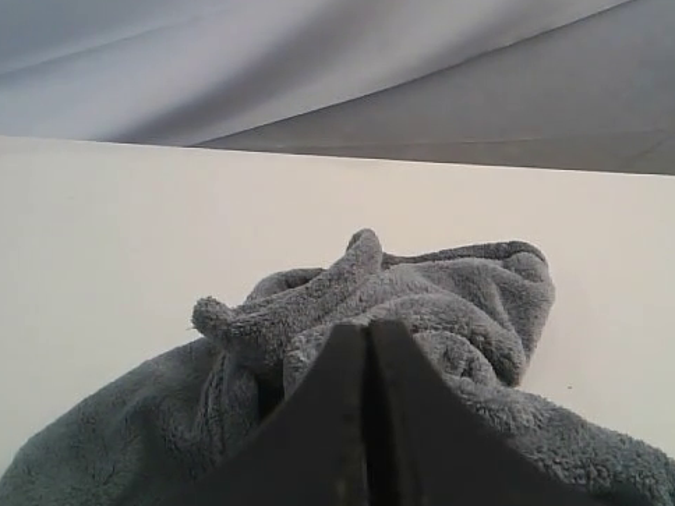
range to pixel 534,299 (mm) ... 403
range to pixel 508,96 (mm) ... 1089
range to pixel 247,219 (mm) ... 579
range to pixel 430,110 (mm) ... 1108
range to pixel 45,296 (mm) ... 481
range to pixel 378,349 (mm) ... 103
